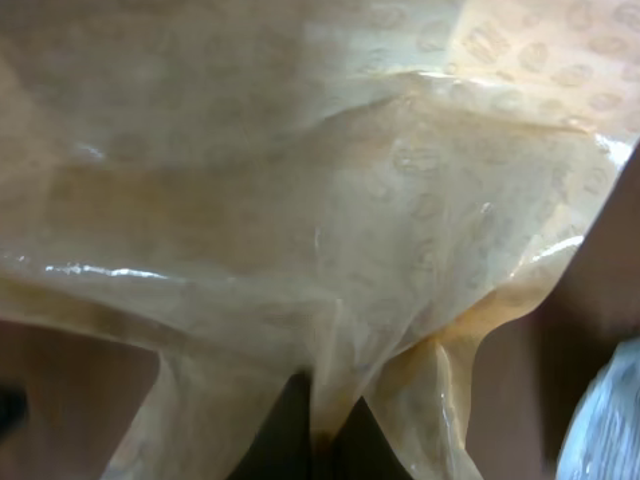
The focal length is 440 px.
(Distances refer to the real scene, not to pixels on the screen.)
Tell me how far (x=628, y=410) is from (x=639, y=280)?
0.061 meters

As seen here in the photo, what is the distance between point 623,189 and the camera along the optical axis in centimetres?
21.2

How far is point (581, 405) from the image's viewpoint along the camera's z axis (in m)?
0.202

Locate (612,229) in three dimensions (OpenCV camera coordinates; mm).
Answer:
(143, -5, 212)

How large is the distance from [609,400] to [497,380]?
49mm

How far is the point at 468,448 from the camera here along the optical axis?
8.51 inches

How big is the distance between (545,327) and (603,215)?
6.3 cm

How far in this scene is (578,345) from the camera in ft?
0.687

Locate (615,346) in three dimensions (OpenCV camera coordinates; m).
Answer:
(0.141, 0.051, 0.205)

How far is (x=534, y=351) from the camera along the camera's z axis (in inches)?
8.42

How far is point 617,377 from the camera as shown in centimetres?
20.0

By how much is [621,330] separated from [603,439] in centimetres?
5.1

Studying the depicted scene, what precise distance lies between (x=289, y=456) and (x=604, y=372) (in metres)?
0.201

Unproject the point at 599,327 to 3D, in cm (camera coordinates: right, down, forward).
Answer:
(13.4, 4.2, 20.8)

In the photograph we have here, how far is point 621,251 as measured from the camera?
20.9cm

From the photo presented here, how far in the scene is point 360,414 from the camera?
2.89 inches

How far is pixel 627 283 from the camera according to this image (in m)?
0.207
